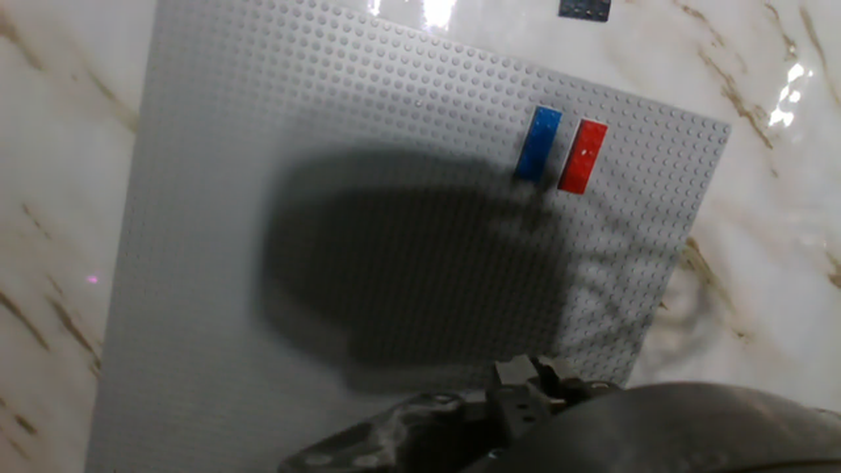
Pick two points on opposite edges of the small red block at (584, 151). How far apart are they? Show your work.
Physical size ≈ 4.7 cm
Endpoints: (570, 190), (595, 123)
Size in pixels = √((595 − 570)² + (190 − 123)²) = 72 px
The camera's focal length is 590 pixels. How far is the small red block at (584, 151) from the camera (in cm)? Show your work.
Distance from the camera = focal length × physical size / size in pixels = 590 × 4.7 / 72 = 38.5 cm
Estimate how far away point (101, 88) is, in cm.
37.9
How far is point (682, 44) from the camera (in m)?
0.392
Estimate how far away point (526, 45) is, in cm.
38.7
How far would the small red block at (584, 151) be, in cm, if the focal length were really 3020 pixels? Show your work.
Distance from the camera = focal length × physical size / size in pixels = 3020 × 4.7 / 72 = 197.1 cm
